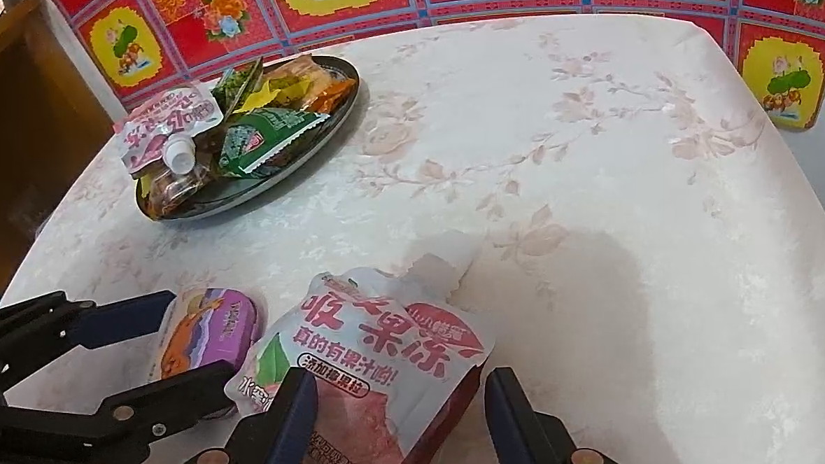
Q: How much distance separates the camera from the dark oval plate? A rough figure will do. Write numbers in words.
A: Twenty-five centimetres.
